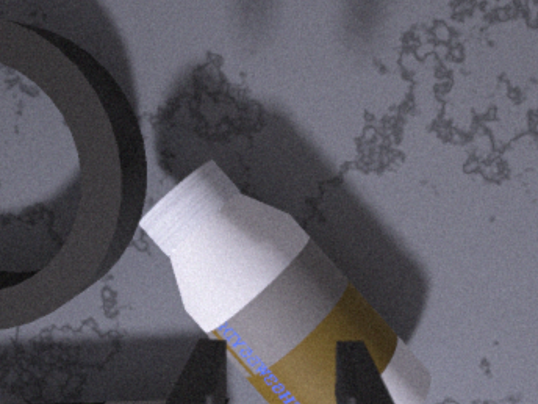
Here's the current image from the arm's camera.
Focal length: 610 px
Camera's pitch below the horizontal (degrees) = 78
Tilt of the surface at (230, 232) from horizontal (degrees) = 39
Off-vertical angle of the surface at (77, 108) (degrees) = 90
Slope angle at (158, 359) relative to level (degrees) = 0
